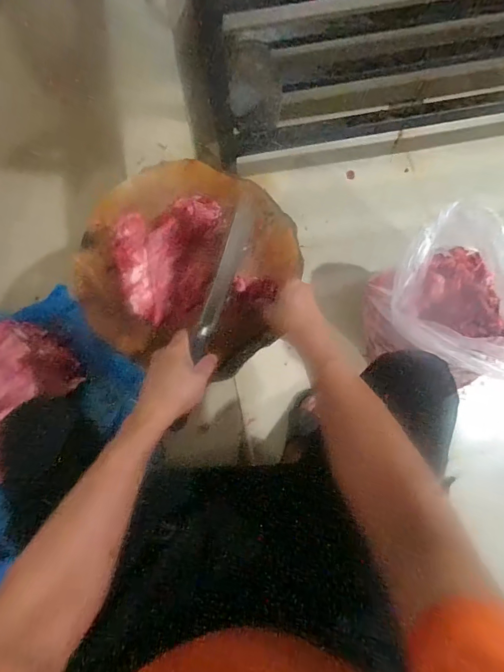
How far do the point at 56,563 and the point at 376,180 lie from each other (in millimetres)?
989

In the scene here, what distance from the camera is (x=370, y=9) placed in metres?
1.023

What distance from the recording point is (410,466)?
384 millimetres

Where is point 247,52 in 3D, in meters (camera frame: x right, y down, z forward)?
(-0.011, -0.681, 0.920)

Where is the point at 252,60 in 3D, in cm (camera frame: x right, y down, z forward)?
(0.2, -65.8, 91.3)

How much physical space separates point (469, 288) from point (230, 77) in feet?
2.337

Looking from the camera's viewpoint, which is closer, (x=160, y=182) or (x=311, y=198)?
(x=160, y=182)

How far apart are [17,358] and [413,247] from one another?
33.42 inches

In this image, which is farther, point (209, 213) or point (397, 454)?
point (209, 213)

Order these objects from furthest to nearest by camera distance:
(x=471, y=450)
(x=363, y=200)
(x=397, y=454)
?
(x=471, y=450), (x=363, y=200), (x=397, y=454)

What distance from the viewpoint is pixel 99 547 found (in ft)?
1.275

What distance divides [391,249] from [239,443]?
1.998ft

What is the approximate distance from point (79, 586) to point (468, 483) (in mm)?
1098

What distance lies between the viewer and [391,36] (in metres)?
1.011

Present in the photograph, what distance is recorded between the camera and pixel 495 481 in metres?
1.038

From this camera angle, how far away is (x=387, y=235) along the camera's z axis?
949 mm

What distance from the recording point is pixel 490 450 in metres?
1.077

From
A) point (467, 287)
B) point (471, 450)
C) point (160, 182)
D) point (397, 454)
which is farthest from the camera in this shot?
point (471, 450)

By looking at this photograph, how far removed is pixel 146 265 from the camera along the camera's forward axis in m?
0.581

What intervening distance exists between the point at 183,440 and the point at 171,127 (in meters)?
0.651

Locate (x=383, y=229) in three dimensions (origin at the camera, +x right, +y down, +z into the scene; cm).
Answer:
(32.8, -26.7, 95.5)

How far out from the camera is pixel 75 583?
36.7cm

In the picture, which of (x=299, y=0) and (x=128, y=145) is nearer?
(x=128, y=145)
